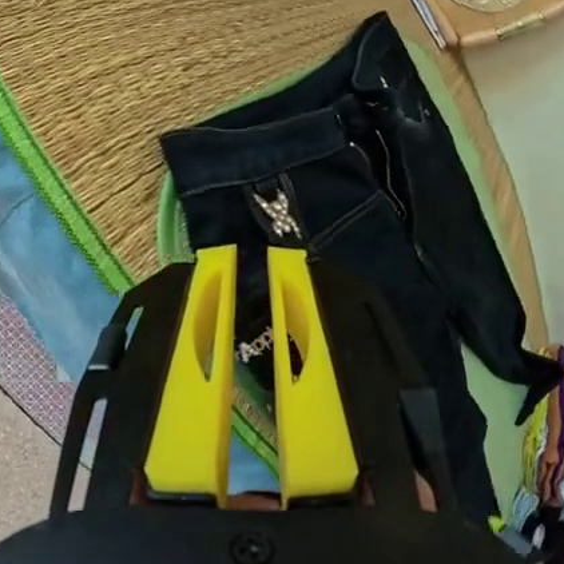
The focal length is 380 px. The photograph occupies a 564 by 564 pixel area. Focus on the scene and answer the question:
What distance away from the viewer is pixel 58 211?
0.607 ft

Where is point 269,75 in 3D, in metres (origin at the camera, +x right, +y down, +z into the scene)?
(-0.009, -0.195, 0.324)

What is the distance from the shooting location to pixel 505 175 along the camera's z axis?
0.930 meters

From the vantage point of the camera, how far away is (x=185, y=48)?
25.7 centimetres

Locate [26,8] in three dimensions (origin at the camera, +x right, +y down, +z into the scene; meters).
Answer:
(-0.163, -0.177, 0.165)

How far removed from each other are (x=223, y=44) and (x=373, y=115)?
190 millimetres

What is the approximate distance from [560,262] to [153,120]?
4.210ft

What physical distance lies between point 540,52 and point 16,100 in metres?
1.076

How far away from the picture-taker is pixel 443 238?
0.509 metres

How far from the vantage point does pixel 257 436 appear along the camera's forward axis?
269 mm

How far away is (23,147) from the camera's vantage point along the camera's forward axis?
0.559 ft

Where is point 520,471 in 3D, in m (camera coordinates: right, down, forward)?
(0.693, 0.543, 0.887)

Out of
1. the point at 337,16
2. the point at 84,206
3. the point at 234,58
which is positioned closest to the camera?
the point at 84,206

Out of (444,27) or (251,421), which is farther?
(444,27)

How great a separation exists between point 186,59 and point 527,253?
44.20 inches

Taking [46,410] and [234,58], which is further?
[46,410]

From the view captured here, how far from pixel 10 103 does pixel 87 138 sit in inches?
2.08

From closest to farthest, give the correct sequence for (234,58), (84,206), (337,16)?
(84,206), (234,58), (337,16)

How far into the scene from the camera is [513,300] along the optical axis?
734mm

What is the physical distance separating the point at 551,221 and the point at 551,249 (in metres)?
0.103

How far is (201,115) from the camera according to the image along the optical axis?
0.262 meters

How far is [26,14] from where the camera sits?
0.543 feet

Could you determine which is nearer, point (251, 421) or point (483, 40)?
point (251, 421)
